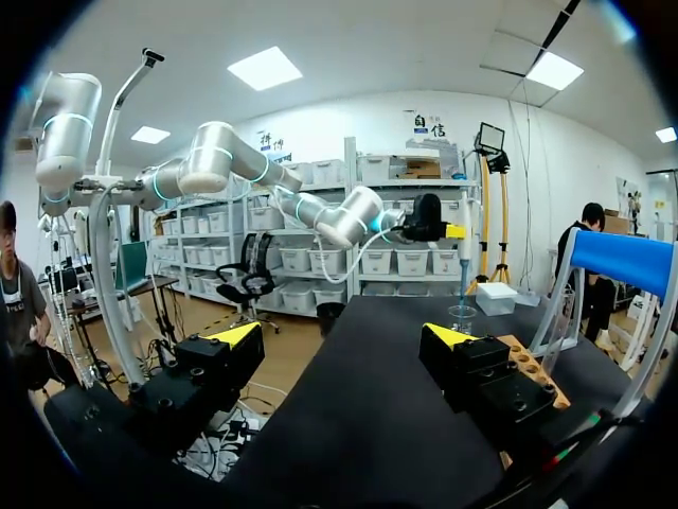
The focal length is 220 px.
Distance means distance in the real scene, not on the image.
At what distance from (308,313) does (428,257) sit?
128.6cm

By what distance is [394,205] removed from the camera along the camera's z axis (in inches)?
75.50

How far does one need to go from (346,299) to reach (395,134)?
1.883 meters

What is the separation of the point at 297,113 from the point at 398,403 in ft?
10.124

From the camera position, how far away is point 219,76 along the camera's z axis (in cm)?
159.6

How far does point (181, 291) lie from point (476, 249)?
410.2 centimetres

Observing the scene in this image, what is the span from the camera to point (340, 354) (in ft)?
1.438

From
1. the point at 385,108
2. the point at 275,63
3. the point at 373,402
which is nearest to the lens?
the point at 373,402

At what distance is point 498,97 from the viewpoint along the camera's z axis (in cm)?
182.2

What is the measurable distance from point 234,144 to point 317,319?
6.864 ft

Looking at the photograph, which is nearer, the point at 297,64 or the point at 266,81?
the point at 297,64

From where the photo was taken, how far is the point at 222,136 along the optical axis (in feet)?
1.477

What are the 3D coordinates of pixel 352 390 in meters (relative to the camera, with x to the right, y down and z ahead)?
(0.015, 0.240, 0.322)

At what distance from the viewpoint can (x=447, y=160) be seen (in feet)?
7.016

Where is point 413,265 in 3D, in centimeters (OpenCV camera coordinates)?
(60.0, 15.0, 184.5)

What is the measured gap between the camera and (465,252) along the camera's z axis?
1.299 ft

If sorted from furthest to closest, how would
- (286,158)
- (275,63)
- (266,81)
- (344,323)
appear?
(286,158) → (266,81) → (275,63) → (344,323)

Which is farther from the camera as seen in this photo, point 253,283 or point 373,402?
point 253,283

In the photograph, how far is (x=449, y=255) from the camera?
176.7 centimetres

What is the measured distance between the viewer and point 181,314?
7.172 feet

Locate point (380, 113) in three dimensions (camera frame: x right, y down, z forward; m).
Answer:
(0.438, -1.571, 2.263)

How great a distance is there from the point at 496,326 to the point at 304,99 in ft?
9.838

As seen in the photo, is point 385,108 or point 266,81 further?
point 385,108
